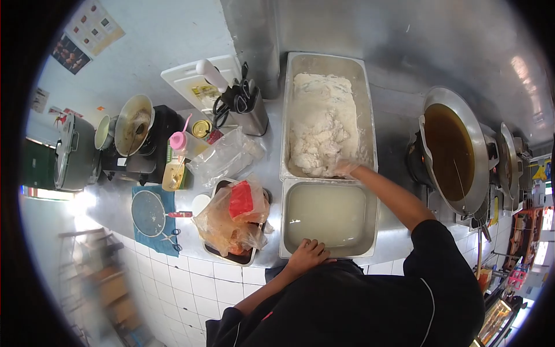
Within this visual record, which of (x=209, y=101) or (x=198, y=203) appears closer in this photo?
(x=209, y=101)

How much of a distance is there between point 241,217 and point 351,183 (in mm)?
349

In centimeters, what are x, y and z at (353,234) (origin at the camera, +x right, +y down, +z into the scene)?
(21.7, 23.2, 60.4)

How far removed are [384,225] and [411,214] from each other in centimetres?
42.2

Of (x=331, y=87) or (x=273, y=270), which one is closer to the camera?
(x=273, y=270)

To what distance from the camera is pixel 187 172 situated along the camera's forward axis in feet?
2.244

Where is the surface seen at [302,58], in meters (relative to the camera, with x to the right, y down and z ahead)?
(0.033, -0.473, 0.628)

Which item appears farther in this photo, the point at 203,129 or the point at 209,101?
the point at 203,129

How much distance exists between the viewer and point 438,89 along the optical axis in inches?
18.55

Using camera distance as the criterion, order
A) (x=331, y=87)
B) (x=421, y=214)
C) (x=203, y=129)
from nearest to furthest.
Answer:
(x=421, y=214) < (x=203, y=129) < (x=331, y=87)

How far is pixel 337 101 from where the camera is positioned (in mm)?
734

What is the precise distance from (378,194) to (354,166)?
0.124 meters

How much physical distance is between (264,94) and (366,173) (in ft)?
1.704

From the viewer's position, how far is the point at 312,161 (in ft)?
1.945

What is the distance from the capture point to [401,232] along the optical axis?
64.2 cm

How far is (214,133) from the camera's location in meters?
0.601

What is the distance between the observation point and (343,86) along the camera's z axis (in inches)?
29.24

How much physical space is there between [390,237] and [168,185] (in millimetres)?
999

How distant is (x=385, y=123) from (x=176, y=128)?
1.026 metres

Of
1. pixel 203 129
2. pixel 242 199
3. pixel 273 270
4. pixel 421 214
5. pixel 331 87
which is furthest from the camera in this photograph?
pixel 331 87

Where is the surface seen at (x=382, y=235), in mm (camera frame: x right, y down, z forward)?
(373, 269, 652)

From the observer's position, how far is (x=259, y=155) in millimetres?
686

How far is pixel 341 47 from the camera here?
578 millimetres
